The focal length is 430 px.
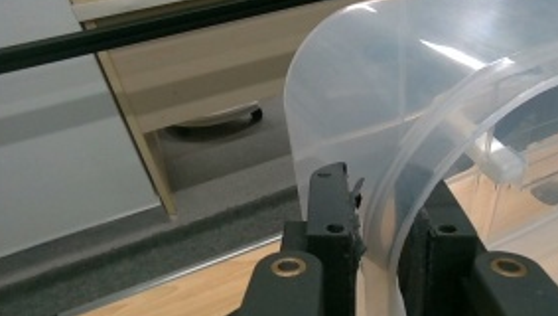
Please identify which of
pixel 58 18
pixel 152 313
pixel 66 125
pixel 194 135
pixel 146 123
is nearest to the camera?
pixel 152 313

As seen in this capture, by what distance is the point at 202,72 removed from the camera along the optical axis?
1.324 m

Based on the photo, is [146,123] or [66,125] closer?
[66,125]

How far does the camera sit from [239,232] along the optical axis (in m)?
1.387

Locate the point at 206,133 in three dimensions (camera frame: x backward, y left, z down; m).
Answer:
(-1.957, 0.318, -0.108)

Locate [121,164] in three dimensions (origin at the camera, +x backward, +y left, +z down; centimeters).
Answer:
(-134.7, 47.0, 2.3)

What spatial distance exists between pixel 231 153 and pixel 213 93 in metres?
0.449

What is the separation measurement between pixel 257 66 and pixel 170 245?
63.0cm

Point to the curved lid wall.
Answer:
[422,87]

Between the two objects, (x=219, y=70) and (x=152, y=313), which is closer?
(x=152, y=313)

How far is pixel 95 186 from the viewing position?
135.7cm

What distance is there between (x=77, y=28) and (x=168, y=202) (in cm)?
58.2

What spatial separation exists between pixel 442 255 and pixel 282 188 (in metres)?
1.464

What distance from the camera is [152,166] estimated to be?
1.388 metres

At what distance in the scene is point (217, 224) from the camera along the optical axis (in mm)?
1436

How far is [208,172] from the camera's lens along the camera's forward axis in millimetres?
1685

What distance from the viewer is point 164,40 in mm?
1254

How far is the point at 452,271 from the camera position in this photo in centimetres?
7.4
